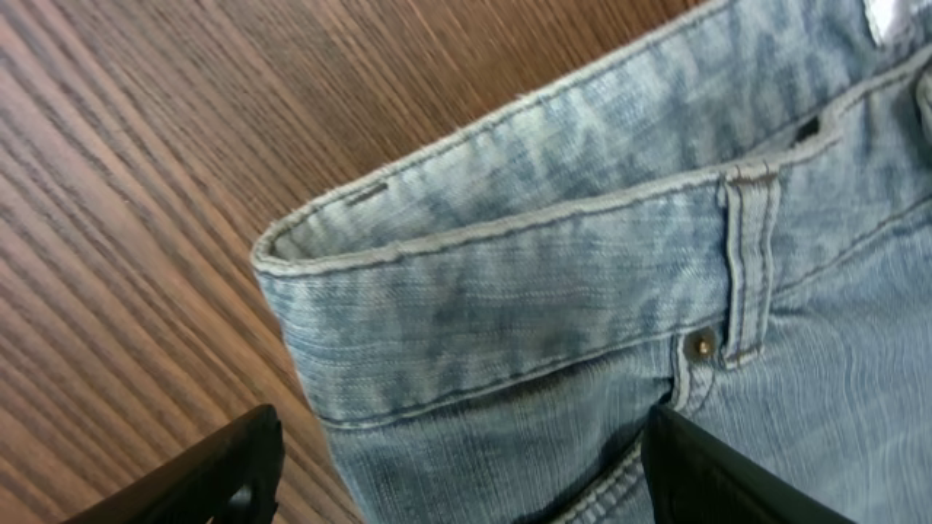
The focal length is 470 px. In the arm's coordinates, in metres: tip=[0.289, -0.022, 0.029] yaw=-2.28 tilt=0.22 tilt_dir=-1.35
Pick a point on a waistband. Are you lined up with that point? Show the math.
Waistband: at (516, 255)
Where the gripper would land: (459, 413)
Error right in the picture ≈ 0.011 m
Error up in the picture ≈ 0.035 m
Picture right, in the arm's axes = (cos(yaw), sin(yaw)) = (cos(-2.28), sin(-2.28)) = (-0.651, -0.759)
Picture up, in the arm's axes = (-sin(yaw), cos(yaw)) = (0.759, -0.651)
Move = error right × picture right + error up × picture up = 0.011 × (-0.651, -0.759) + 0.035 × (0.759, -0.651) = (0.019, -0.031) m
New position = tip + move = (0.289, -0.022) + (0.019, -0.031) = (0.308, -0.053) m
Distance to move = √(0.019² + (-0.031)²) = 0.036 m
Lined up (within 0.02 m)? 0.036 ≥ 0.02, so no
